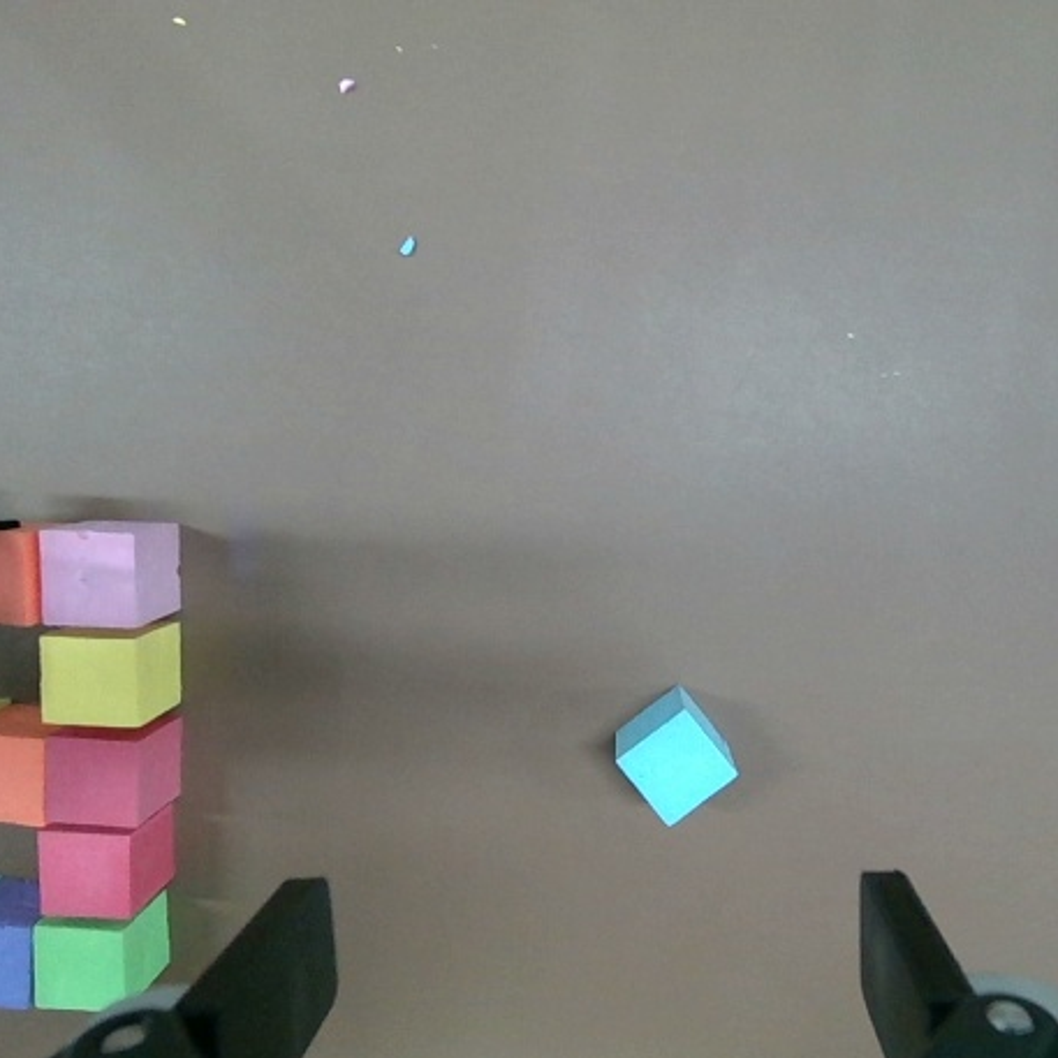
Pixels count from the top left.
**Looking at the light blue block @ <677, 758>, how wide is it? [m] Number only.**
0.064

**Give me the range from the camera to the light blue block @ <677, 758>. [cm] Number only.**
58.8

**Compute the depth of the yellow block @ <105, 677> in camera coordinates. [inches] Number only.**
22.5

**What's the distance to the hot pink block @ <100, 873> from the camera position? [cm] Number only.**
59.0

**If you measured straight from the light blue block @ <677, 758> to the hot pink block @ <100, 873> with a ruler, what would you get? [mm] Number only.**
391

